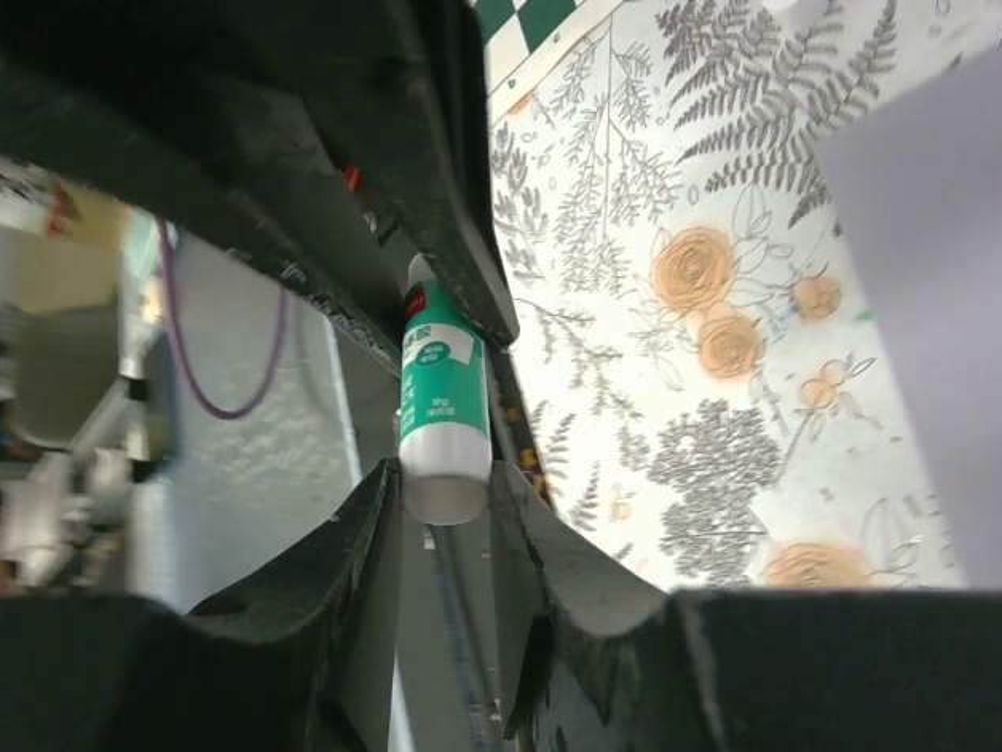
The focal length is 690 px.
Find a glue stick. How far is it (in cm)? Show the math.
Pixel: (445, 414)
Edge pixels: (402, 390), (485, 390)
Size in pixels = 485 - 402 = 83 px
True size: about 1.8 cm
Depth = focal length * true size / size in pixels = 690 * 1.8 / 83 = 15.0 cm
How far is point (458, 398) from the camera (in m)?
0.145
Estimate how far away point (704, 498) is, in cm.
29.8
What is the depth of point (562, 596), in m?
0.076
